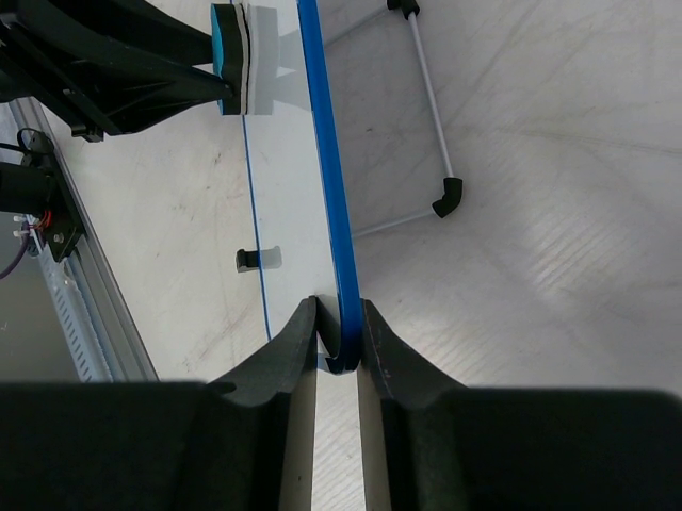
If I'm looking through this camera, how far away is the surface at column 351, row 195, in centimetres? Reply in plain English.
Measured from the camera, the surface at column 351, row 195 is 29.7 centimetres away.
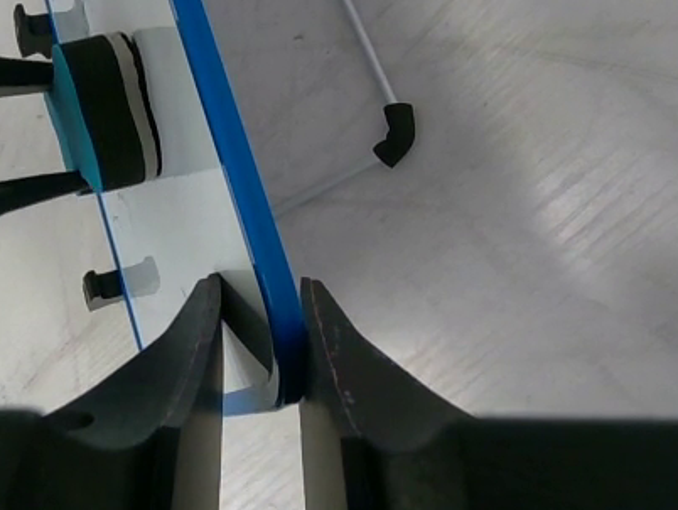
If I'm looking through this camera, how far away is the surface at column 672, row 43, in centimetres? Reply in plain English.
Measured from the camera, the surface at column 672, row 43 is 22.6 centimetres away.
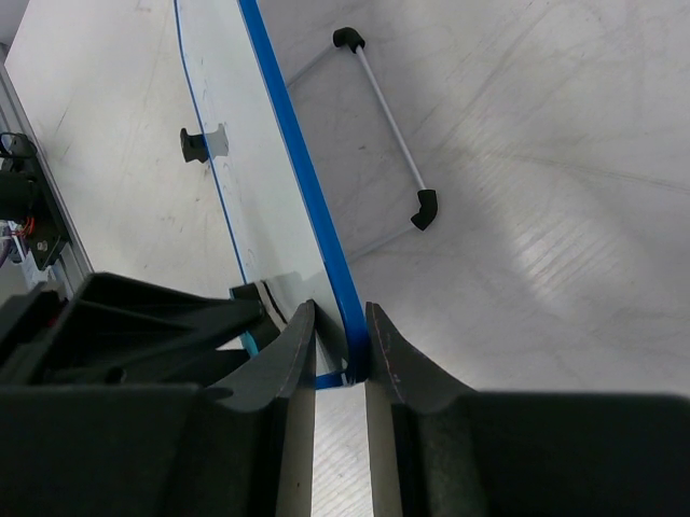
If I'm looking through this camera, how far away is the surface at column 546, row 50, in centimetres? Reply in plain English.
Measured from the camera, the surface at column 546, row 50 is 22.9 centimetres away.
